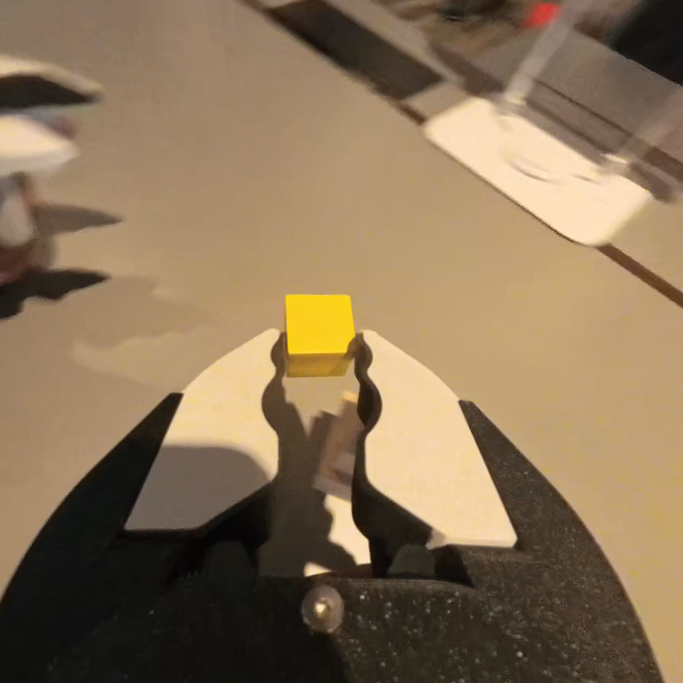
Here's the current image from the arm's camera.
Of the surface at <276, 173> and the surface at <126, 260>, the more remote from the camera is the surface at <276, 173>.
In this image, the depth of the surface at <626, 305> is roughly 35.0 centimeters.
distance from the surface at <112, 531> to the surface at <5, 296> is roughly 29.3 centimeters
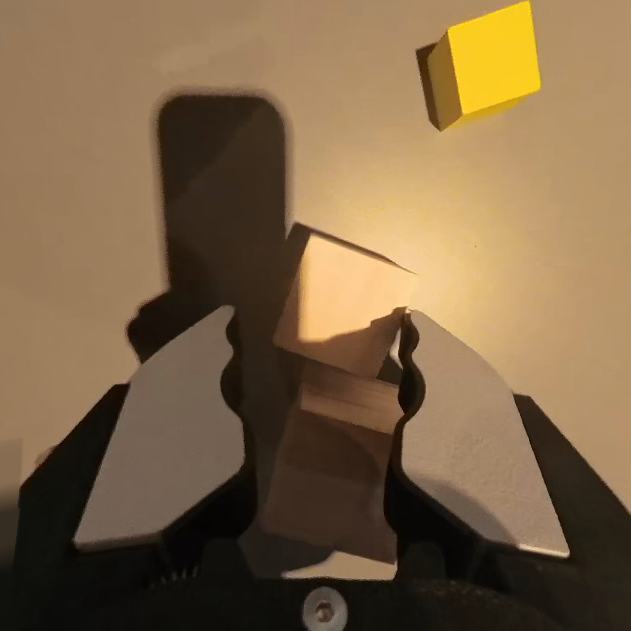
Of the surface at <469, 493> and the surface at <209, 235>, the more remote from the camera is the surface at <209, 235>.
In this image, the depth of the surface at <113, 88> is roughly 15.2 centimeters.
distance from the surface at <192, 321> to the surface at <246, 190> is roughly 6.0 centimeters
